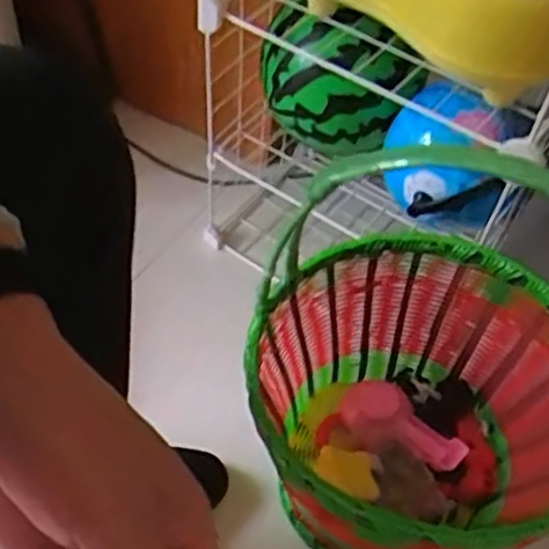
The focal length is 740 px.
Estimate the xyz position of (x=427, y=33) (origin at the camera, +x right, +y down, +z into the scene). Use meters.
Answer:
(0.118, -0.186, 0.603)

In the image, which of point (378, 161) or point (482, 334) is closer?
point (378, 161)

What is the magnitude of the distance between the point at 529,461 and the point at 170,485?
1.757 ft

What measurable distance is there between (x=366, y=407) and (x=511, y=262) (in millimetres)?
186

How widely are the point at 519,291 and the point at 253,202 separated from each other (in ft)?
1.437

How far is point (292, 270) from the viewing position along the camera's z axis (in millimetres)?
619

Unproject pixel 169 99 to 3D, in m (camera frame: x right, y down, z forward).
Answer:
(-0.151, -0.247, 1.073)

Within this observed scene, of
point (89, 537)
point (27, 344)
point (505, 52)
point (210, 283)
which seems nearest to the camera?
point (89, 537)

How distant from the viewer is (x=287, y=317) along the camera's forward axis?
2.158ft

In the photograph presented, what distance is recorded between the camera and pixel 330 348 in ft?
2.434

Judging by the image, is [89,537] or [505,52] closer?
[89,537]

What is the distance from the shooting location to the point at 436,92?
0.694 m

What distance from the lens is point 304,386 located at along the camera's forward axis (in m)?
0.722

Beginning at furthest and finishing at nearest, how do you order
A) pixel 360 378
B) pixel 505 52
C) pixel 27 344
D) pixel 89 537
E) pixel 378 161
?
pixel 360 378 > pixel 505 52 > pixel 378 161 > pixel 27 344 > pixel 89 537

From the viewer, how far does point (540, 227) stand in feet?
2.527

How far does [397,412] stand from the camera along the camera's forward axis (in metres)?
0.695

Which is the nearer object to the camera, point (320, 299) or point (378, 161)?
point (378, 161)

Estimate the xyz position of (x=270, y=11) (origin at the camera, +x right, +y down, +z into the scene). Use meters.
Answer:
(-0.006, -0.254, 0.748)

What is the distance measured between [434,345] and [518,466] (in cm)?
13.7

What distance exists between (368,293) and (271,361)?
12.0 cm

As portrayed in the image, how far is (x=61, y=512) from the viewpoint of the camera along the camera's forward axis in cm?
20.4

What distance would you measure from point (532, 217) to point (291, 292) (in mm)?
282

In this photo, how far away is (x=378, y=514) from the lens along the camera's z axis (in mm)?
489
